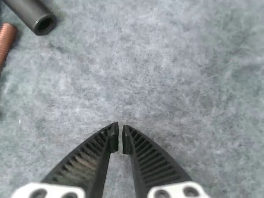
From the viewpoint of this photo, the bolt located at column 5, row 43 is 4.9 inches away.
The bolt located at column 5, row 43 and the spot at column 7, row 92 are 1.3 inches apart.
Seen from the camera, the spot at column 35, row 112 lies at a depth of 5.2 inches.
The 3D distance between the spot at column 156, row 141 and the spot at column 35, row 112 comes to 3.5 inches.
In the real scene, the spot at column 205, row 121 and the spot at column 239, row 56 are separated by 2.1 inches, point to point.
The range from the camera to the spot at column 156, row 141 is 5.2 inches.
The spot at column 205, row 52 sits 5.4 inches from the camera.
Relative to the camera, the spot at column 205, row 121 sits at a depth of 5.2 inches.
